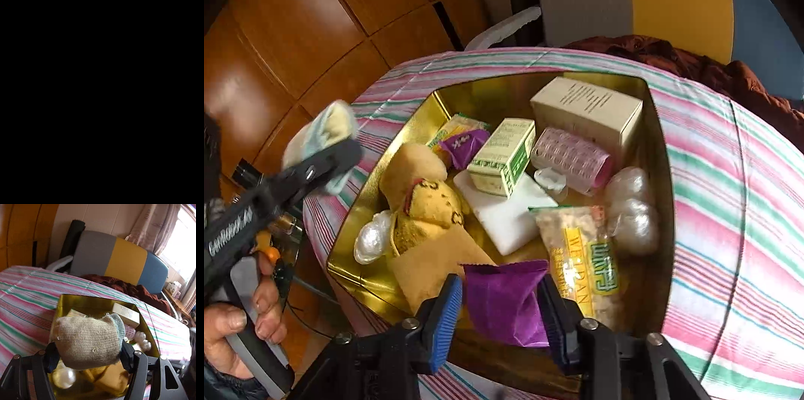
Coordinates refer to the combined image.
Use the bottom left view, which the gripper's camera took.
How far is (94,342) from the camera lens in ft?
0.271

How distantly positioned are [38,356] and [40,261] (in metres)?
1.295

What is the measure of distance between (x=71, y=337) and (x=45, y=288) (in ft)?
1.127

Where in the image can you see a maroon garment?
(127, 287)

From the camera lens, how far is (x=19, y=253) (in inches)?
21.90

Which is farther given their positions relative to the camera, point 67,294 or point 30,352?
point 67,294

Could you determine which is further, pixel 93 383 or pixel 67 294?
pixel 67 294

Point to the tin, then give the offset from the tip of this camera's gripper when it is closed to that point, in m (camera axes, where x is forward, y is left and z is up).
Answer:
(66, 300), offset (0.153, 0.088, 0.051)

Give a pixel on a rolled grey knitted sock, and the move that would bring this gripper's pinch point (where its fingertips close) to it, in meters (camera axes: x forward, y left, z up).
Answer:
(88, 339), offset (-0.044, -0.004, 0.009)

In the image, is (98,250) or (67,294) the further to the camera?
(98,250)

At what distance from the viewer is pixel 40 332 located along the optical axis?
200 mm

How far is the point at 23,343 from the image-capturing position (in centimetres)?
15.5

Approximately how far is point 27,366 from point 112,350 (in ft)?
0.282

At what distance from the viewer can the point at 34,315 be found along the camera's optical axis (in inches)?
9.10

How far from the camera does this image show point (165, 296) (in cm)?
93.3

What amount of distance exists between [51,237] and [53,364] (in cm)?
148.1

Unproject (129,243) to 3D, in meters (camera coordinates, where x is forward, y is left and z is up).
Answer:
(0.814, -0.350, 0.630)

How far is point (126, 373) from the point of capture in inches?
5.72

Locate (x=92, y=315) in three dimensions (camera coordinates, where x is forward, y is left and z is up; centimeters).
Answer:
(30.2, 1.8, -4.5)

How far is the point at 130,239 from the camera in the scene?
0.927 m
